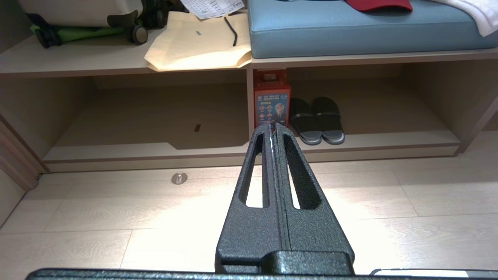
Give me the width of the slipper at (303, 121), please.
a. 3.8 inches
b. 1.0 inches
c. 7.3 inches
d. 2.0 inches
a
